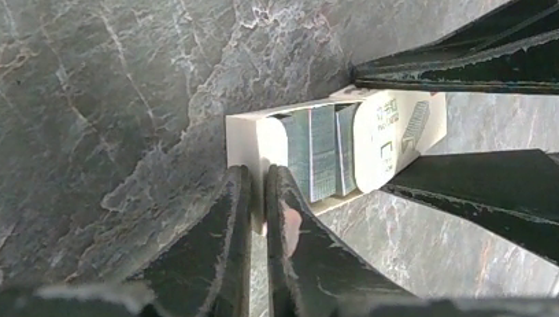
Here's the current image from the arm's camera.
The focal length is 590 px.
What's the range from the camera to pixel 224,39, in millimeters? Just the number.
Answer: 150
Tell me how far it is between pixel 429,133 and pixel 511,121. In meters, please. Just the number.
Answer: 0.165
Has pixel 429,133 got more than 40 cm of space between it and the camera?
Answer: no
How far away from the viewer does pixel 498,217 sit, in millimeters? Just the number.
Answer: 174
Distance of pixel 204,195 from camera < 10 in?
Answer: yes
